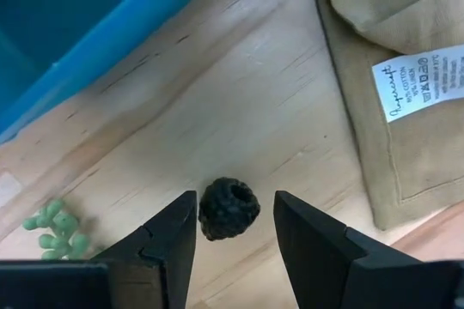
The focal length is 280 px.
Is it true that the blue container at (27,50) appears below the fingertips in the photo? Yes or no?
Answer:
No.
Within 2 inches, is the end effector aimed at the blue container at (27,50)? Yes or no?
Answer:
No.
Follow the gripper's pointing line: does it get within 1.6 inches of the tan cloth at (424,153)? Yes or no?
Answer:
No.
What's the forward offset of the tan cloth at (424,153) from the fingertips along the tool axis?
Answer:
0.8 inches.
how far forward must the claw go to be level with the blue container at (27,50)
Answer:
0.3 inches.
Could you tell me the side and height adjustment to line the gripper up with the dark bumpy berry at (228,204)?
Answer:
Left: 0.2 inches, up: 0.0 inches.
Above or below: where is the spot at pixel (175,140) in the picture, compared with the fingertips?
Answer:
Above.
